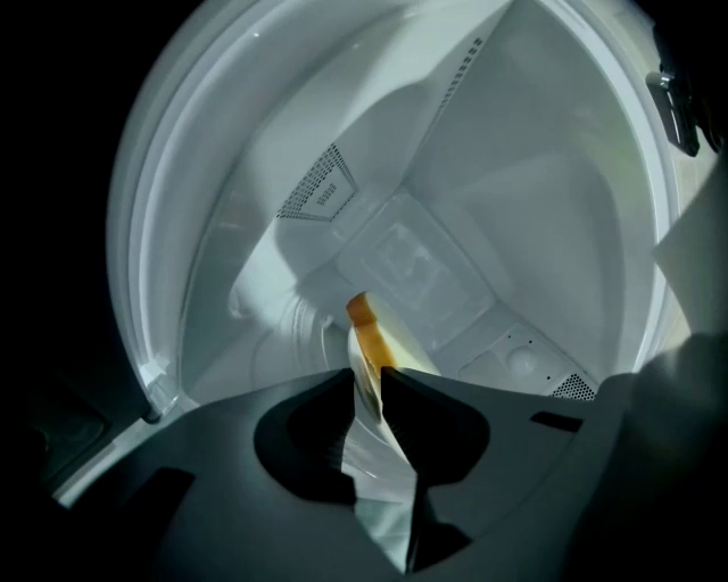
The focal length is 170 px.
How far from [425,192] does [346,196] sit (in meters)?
0.112

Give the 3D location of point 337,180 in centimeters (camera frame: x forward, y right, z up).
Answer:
(12.1, -2.3, 8.5)

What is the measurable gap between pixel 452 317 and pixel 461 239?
0.149m

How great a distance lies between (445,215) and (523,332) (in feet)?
0.701

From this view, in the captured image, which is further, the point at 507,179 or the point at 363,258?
the point at 363,258

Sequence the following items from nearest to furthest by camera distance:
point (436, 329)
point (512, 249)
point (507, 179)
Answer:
point (507, 179)
point (512, 249)
point (436, 329)

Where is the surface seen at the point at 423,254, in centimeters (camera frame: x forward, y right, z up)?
(27.3, 9.5, 5.6)

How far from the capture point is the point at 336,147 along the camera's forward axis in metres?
0.082

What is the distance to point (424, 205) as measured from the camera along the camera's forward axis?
9.17 inches

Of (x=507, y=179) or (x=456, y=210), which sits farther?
(x=456, y=210)

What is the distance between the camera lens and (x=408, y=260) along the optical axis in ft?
0.911

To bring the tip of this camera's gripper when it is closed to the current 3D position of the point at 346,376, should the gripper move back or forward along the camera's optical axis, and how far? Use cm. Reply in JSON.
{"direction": "back", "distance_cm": 2.4}

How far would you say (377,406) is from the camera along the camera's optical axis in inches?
3.83

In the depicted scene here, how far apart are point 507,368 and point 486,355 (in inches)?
1.74

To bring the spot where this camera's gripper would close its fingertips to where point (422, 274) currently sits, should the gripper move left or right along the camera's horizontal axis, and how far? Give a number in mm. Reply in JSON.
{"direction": "right", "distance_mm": 88}

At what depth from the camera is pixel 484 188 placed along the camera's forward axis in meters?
0.133

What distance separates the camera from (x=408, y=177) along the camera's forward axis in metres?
0.200

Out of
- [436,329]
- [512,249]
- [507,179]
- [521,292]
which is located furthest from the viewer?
[436,329]

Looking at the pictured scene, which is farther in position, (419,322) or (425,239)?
(419,322)

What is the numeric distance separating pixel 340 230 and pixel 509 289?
276mm

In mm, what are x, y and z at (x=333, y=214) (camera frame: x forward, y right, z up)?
(187, -37, 85)

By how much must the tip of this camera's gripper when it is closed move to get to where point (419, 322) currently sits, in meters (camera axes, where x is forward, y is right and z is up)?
(0.207, 0.093, -0.012)

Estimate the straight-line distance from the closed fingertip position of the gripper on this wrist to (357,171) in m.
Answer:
0.159

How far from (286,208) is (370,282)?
206 mm

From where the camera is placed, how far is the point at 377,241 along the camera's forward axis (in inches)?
10.47

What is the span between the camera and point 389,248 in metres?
0.271

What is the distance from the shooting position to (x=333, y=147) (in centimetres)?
8.0
